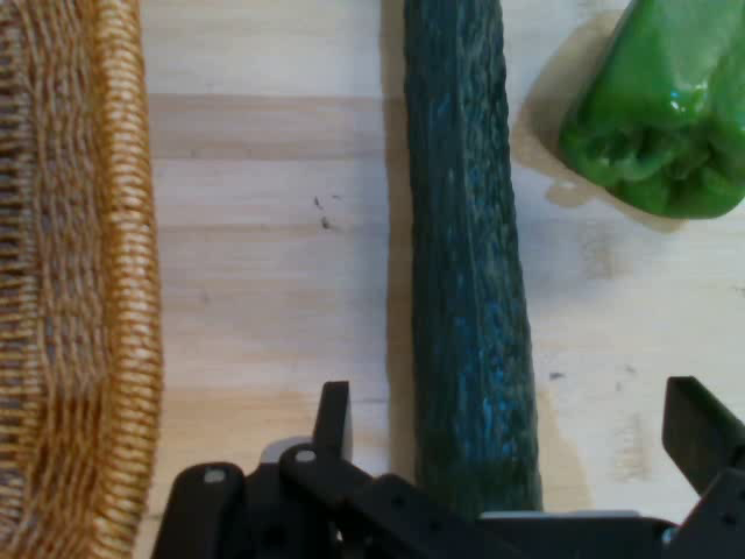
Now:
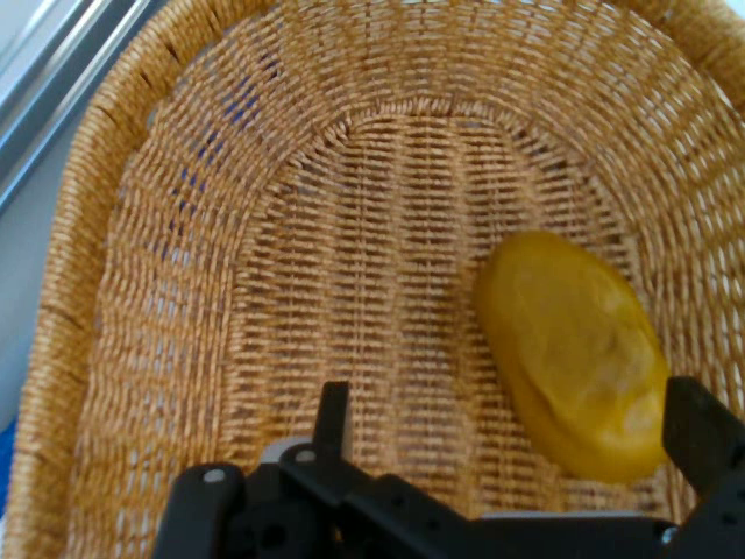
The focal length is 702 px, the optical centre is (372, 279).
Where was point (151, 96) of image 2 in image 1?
out of view
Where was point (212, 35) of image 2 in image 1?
out of view
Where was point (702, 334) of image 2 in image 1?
[78, 138]
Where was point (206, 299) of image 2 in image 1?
out of view
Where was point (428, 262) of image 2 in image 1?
out of view
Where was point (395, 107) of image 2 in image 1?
out of view
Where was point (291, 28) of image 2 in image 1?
out of view
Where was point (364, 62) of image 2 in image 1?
out of view
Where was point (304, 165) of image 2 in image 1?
out of view
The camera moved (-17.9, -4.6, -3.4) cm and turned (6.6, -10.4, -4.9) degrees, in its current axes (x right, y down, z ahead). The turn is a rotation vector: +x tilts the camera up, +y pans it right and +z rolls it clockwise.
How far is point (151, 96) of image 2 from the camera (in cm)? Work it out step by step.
Same point in image 1: out of view, so can't triangulate
Depth by eye ≈ 26.2 cm
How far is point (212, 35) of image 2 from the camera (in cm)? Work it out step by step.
Same point in image 1: out of view, so can't triangulate
Depth by eye ≈ 27.3 cm
